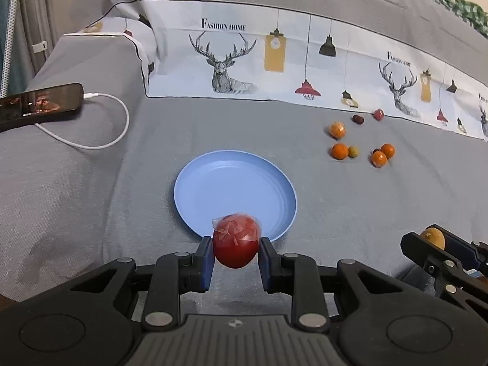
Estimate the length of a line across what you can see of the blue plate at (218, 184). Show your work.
Physical size ≈ 20.1 cm
Edges: (174, 190), (296, 198)
Size in the image = sqrt((296 - 174)^2 + (198 - 190)^2) = 122 px
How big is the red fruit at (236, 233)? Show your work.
Physical size ≈ 3.1 cm
Edges: (230, 267), (241, 213)
Size in the image = sqrt((241 - 230)^2 + (267 - 213)^2) = 55 px
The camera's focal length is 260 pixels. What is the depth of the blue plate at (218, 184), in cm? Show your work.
Depth = focal length * physical size / size in the image = 260 * 20.1 / 122 = 42.8 cm
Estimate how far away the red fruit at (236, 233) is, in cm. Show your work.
Depth = focal length * physical size / size in the image = 260 * 3.1 / 55 = 14.7 cm
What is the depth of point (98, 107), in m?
0.34
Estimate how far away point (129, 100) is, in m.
0.47
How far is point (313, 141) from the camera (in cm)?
57.9
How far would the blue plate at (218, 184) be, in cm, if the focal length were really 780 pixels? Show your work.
Depth = focal length * physical size / size in the image = 780 * 20.1 / 122 = 128.5 cm
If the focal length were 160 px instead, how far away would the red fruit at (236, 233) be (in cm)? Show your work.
Depth = focal length * physical size / size in the image = 160 * 3.1 / 55 = 9.0 cm
